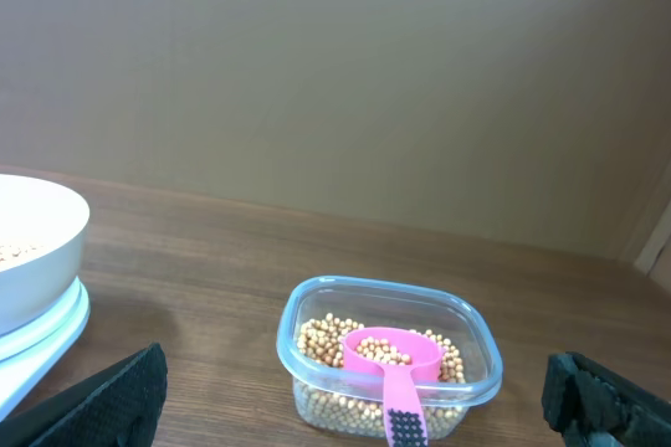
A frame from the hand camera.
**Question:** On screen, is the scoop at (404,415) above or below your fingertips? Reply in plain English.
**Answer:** In the photo, the scoop at (404,415) is below the fingertips.

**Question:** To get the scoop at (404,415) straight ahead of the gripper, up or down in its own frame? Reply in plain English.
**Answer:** For pointing at the scoop at (404,415), the required vertical shift in the gripper's own frame is down.

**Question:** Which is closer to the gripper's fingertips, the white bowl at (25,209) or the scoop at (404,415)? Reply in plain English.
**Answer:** The closer one is the scoop.

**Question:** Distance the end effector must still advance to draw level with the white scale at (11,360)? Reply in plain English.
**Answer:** Estimated 132 mm.

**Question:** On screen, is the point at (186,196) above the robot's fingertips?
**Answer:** Yes.

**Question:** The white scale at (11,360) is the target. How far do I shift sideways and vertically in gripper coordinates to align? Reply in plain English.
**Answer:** Move 237 mm left and 125 mm down.

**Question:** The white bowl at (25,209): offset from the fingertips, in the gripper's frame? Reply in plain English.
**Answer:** Go 289 mm left, 59 mm down and 240 mm forward.

